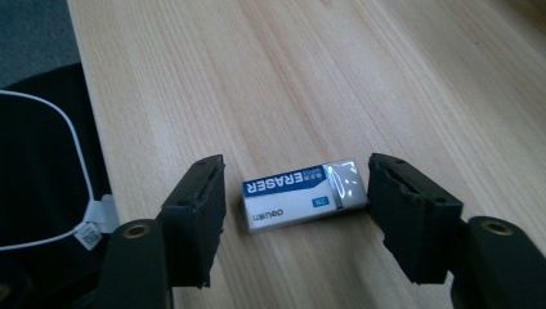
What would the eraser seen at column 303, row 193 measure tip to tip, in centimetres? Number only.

4.3

